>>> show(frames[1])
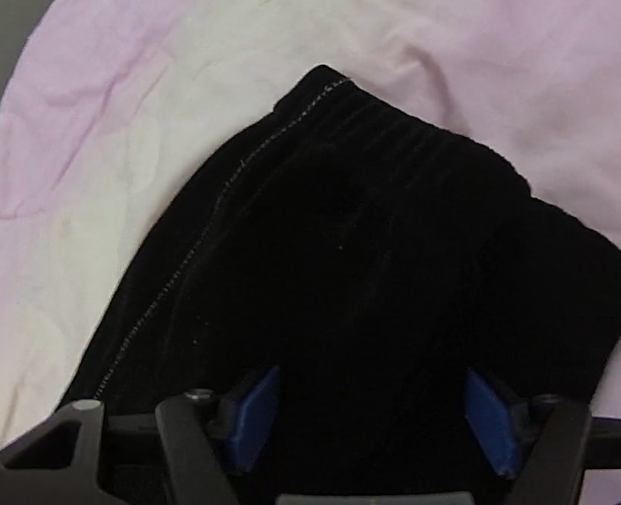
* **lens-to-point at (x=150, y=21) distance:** 14.1 inches
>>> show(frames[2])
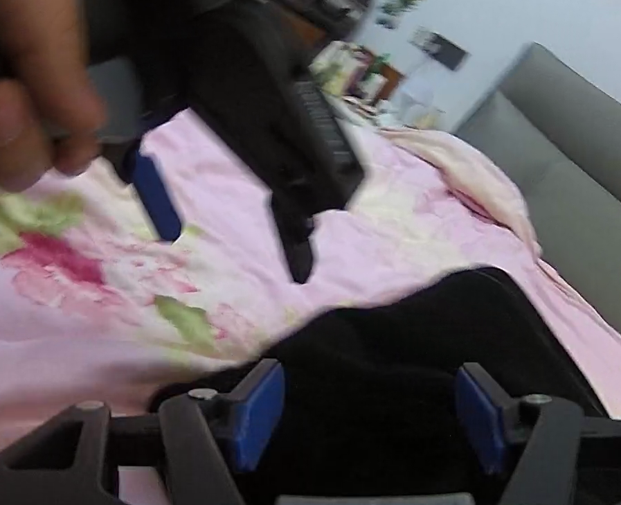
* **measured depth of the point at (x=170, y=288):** 13.7 inches
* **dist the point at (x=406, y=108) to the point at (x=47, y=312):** 67.6 inches
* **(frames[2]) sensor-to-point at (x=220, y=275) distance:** 15.8 inches
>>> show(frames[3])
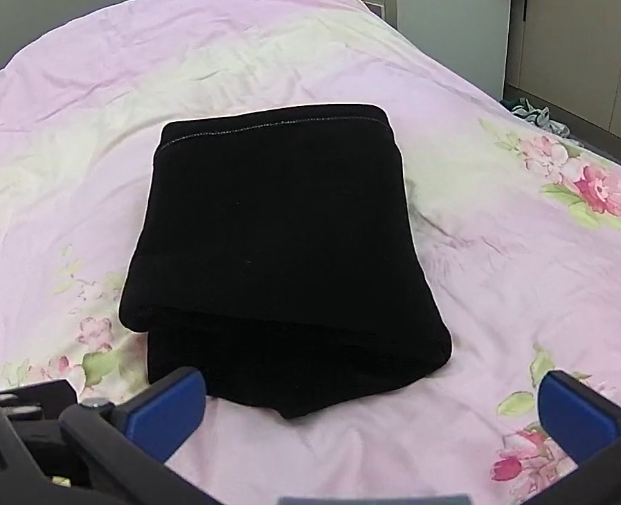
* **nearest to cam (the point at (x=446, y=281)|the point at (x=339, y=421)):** the point at (x=339, y=421)
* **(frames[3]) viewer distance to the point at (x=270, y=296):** 14.9 inches
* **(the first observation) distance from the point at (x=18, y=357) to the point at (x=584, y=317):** 12.6 inches
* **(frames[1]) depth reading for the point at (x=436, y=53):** 8.0 inches
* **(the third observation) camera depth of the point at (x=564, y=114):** 66.2 inches
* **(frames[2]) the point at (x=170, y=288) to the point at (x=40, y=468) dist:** 11.1 inches
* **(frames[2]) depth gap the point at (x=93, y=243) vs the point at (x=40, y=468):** 10.0 inches
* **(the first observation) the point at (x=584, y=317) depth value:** 5.1 inches
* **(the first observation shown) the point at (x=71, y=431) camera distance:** 3.3 inches
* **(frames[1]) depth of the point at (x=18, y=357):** 11.7 inches
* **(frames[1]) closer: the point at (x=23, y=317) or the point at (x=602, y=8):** the point at (x=602, y=8)
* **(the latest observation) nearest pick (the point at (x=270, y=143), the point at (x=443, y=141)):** the point at (x=270, y=143)
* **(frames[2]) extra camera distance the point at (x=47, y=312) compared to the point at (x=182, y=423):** 6.7 inches
